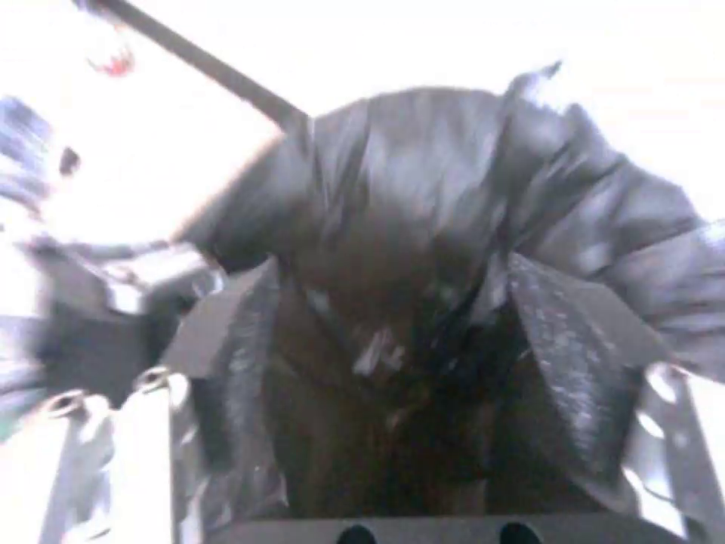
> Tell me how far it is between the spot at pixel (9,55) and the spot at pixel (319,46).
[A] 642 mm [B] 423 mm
A
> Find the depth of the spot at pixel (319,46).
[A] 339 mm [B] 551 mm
B
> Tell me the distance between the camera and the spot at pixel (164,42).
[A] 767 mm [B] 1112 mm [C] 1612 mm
A
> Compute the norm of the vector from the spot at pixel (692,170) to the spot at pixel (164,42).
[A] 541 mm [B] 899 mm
B
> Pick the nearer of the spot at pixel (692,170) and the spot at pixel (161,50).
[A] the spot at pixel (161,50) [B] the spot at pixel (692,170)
B
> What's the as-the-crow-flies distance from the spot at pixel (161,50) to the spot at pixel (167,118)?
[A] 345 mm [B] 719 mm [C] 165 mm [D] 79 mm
C
